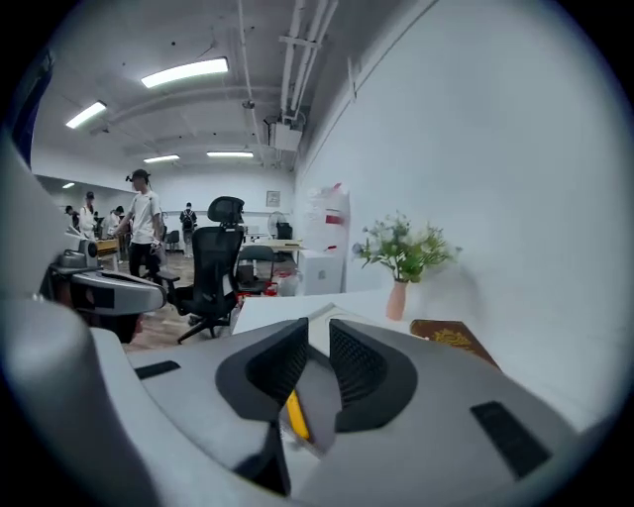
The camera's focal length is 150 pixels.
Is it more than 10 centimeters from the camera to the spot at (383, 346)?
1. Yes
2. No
2
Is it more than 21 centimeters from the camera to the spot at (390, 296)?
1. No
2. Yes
2
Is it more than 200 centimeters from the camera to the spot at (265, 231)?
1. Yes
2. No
1
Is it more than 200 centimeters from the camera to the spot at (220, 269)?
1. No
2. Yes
1
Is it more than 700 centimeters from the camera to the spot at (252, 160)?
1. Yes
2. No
2
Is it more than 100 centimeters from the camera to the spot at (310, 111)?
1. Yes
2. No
1
